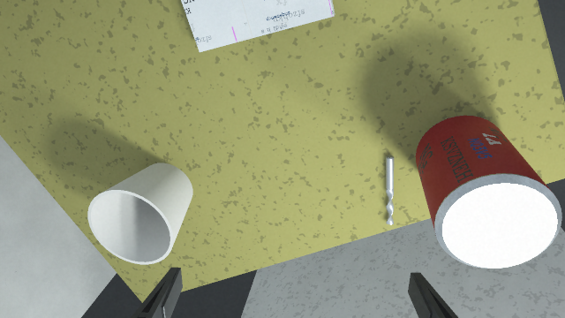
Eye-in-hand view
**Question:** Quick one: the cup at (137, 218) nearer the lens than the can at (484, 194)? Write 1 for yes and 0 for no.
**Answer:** 0

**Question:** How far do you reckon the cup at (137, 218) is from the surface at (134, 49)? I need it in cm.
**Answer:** It comes to 17.3 cm.

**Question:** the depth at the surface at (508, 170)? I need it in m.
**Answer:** Estimated at 0.230 m.

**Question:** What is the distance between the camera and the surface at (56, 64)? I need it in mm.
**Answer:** Roughly 370 mm.

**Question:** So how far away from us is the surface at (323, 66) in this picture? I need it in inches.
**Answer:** It's roughly 12.7 in from the lens.

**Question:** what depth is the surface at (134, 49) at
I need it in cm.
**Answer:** Depth: 34.8 cm.

